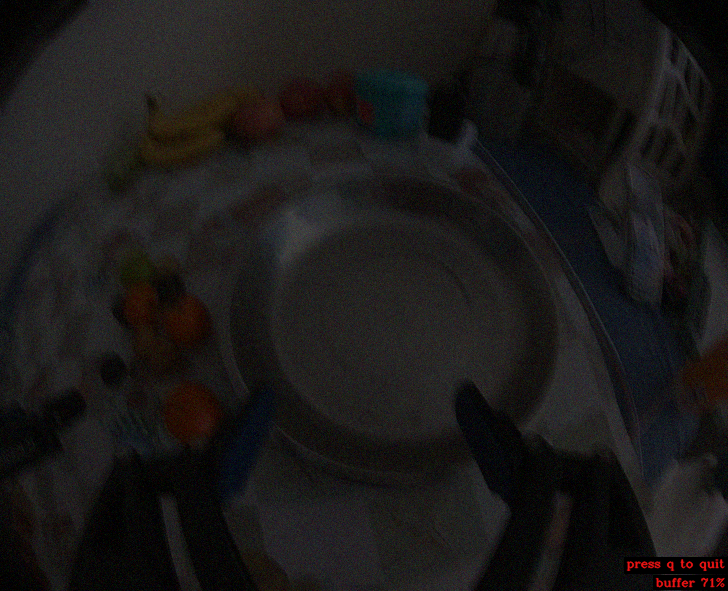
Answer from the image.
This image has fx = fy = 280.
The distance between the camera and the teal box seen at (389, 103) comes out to 27.0 cm.
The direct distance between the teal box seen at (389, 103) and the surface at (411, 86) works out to 3.8 cm.
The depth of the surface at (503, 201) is 26.2 cm.
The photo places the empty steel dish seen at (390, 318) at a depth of 19.5 cm.
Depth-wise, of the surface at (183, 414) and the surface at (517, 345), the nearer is the surface at (183, 414).
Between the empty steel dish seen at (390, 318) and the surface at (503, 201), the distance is 19.7 cm.
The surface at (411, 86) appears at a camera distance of 25.3 cm.
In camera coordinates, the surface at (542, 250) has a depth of 22.9 cm.
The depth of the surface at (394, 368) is 17.7 cm.
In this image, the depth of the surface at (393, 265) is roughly 21.6 cm.
